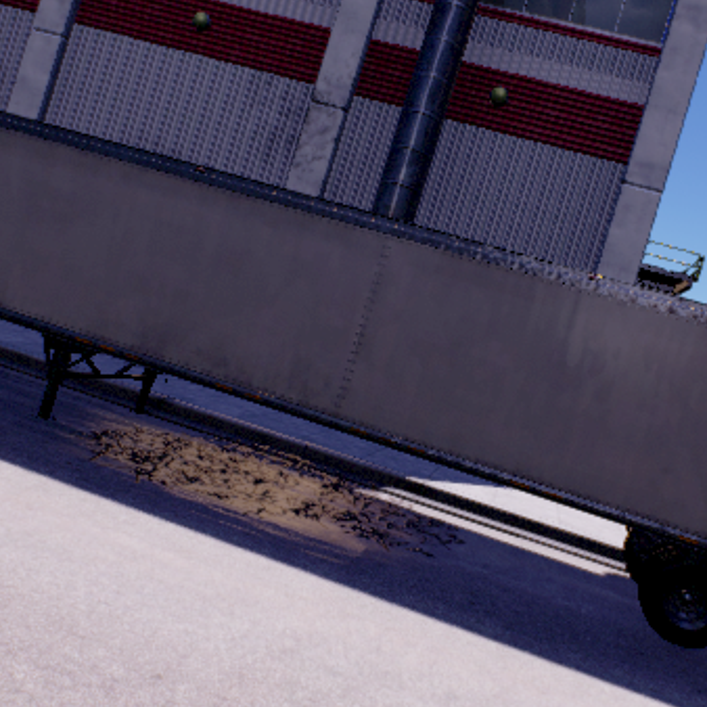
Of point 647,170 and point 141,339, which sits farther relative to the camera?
point 647,170

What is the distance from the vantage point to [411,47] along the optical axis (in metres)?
16.8

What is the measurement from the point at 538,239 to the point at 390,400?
28.9 ft

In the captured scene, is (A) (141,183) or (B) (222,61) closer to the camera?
(A) (141,183)

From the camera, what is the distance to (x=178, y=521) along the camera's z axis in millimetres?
7486

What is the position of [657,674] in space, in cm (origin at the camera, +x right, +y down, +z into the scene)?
(314, 330, 644)

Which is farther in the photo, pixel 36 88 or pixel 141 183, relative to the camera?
pixel 36 88

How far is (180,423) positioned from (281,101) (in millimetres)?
9413

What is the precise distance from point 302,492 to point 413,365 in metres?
2.77

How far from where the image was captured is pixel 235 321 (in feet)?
30.8

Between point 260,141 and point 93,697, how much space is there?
15542 mm

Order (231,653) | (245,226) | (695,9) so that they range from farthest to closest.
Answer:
(695,9) > (245,226) > (231,653)

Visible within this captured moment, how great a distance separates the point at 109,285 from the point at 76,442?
2.19 m

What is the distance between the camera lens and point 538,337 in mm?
8135

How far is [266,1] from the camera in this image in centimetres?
1792

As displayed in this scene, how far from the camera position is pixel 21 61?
64.7ft

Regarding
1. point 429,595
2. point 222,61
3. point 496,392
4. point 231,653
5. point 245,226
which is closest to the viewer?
point 231,653

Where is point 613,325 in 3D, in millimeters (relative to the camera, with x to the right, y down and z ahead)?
(3236, -350, 7858)

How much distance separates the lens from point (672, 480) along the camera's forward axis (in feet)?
24.8

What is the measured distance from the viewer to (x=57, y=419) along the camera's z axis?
10538 millimetres

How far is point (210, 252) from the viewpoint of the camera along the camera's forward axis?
9.56 metres

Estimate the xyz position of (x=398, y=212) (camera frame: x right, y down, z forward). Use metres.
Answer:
(1.09, -3.11, 14.82)

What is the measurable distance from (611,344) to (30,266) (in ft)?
26.8
